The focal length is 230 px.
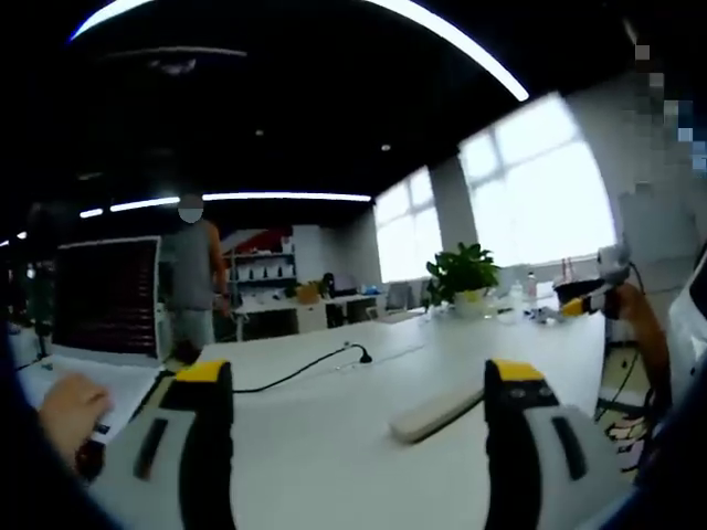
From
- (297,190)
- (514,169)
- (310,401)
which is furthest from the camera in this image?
(297,190)

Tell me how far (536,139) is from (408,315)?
240.4cm

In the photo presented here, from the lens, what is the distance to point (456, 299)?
1020 millimetres

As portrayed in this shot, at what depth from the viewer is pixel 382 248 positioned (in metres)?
4.609

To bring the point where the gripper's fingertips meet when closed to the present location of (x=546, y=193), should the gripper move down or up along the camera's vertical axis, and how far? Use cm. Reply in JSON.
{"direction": "up", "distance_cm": 77.1}

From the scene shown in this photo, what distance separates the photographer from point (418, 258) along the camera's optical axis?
3750 mm

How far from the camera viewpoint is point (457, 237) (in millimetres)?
2980

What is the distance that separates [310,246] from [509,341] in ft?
16.764

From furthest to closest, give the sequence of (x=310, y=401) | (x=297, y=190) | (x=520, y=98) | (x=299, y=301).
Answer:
(x=297, y=190) > (x=299, y=301) > (x=520, y=98) > (x=310, y=401)

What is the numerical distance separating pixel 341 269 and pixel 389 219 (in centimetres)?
186.4

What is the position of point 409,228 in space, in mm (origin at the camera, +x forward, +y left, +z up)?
(3897, -854, 579)

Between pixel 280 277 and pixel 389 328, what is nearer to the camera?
pixel 389 328

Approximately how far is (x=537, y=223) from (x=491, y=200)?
694 millimetres

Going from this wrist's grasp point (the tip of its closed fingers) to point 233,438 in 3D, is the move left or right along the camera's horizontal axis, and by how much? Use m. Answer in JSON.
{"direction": "left", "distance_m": 0.204}

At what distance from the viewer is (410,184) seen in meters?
3.791

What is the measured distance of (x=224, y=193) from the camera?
3.178 meters

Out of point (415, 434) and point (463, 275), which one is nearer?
point (415, 434)

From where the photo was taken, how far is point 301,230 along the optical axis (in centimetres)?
535.1

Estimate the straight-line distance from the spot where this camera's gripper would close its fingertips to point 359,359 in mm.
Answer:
605

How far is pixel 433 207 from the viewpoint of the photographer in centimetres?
337.3

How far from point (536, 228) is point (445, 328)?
1.986m

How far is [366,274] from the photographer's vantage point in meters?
5.156

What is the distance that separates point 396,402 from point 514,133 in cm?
297.6

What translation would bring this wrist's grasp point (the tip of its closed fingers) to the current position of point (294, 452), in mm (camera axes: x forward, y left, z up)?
(117, 92, -227)

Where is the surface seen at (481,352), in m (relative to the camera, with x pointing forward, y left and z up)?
(0.546, -0.339, -0.255)

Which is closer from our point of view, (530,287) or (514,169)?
(530,287)

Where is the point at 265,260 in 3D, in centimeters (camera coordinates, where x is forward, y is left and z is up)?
(478.4, 206.1, 3.5)
